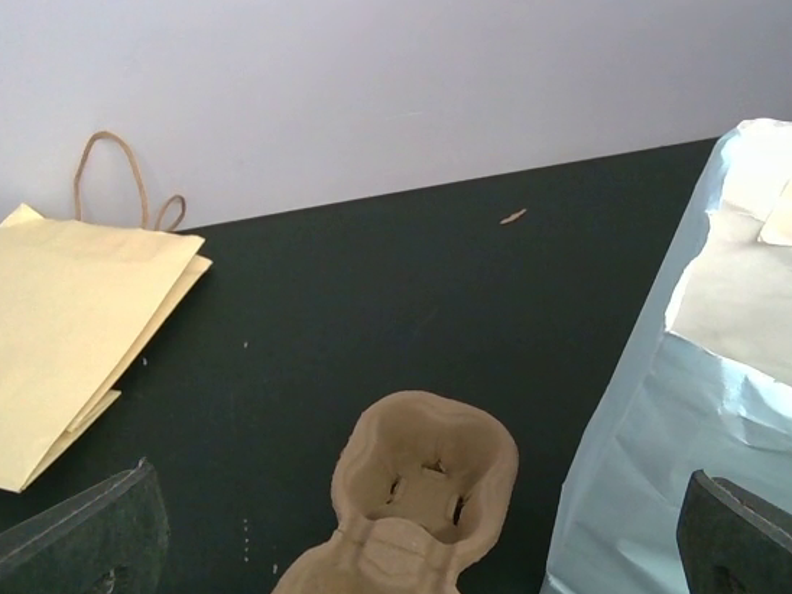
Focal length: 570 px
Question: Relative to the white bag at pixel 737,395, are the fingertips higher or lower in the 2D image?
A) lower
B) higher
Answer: A)

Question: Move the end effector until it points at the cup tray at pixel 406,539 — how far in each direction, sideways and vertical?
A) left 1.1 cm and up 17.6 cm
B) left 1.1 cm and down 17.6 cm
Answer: B)

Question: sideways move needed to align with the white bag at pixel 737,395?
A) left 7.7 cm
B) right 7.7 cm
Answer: B)

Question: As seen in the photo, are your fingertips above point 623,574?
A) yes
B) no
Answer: A)

